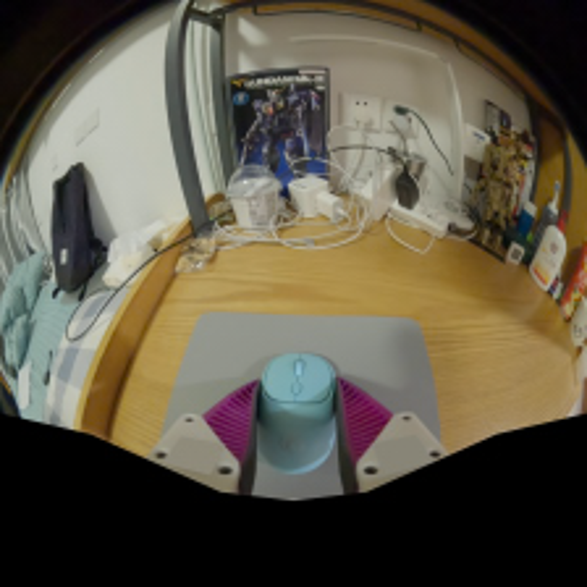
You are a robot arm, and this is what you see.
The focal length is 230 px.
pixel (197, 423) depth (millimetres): 93
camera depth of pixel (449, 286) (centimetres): 28.0
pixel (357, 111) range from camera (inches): 14.0
